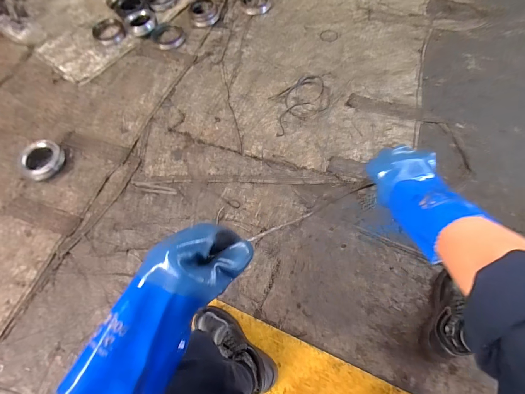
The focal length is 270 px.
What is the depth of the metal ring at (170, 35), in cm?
132.3
